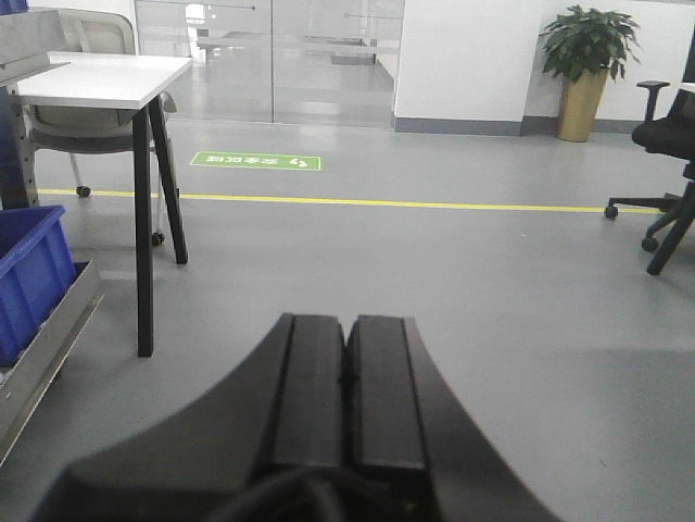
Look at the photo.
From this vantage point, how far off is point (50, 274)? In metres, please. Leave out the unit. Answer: 1.14
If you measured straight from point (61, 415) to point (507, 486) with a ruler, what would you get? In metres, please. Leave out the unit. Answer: 1.50
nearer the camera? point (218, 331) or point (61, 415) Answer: point (61, 415)
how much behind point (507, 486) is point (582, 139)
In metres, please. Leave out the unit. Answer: 3.97
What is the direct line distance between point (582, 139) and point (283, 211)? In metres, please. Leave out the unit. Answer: 2.62
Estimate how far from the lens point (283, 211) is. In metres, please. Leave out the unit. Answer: 2.57
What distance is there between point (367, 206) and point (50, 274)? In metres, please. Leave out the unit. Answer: 1.74
